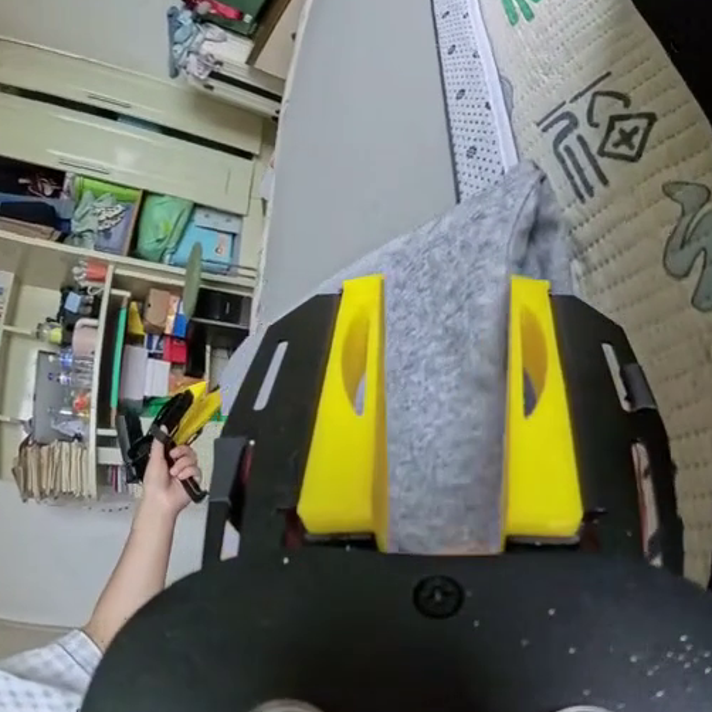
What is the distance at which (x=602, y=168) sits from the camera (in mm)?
171

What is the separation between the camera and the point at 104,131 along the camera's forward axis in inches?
74.37

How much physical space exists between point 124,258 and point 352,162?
198.1 centimetres

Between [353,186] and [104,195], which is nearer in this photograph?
[353,186]

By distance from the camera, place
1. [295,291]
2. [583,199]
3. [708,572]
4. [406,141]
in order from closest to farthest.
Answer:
[708,572], [583,199], [406,141], [295,291]

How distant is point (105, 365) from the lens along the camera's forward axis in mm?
1955

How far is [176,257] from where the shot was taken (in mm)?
2194

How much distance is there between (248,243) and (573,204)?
7.833ft

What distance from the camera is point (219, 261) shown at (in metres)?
2.316

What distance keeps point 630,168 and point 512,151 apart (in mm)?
84

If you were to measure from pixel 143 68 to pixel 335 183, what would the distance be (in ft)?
8.248

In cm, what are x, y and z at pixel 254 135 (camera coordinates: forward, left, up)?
(236.8, 73.3, 141.6)

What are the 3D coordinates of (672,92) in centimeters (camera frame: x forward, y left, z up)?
(12.7, -15.7, 13.0)

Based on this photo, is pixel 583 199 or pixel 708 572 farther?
pixel 583 199

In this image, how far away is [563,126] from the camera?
0.189 metres

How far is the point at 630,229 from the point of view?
16.0 cm

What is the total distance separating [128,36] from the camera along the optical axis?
1660 millimetres

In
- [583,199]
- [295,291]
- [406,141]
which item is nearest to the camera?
[583,199]

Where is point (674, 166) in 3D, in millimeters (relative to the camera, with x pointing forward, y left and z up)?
(134, -151, 87)

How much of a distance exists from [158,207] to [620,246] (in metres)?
2.464

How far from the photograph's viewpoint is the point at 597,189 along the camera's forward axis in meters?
0.174

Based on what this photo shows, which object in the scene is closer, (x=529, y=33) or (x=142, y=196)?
(x=529, y=33)

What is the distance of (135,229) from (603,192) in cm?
242.7
